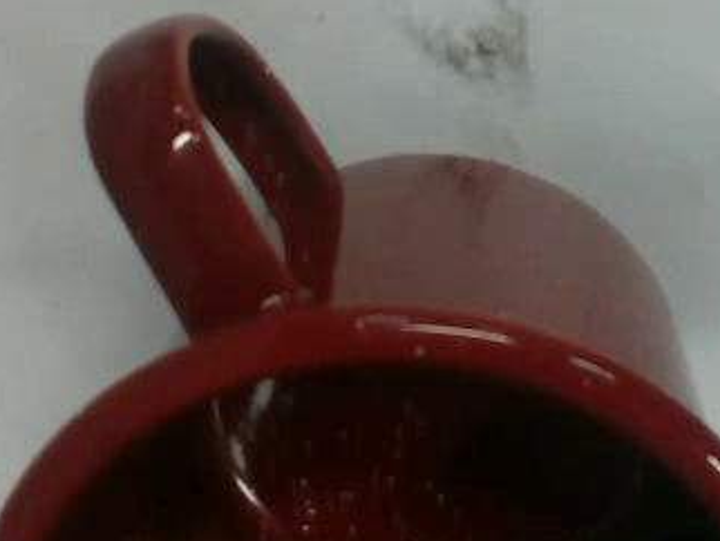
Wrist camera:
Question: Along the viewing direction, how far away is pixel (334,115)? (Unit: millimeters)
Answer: 256

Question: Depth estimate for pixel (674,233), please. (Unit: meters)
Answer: 0.24

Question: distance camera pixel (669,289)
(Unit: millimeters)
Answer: 246

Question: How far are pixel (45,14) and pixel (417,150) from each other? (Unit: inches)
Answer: 3

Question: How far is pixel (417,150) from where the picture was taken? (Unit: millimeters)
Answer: 253

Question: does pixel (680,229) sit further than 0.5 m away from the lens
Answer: nope

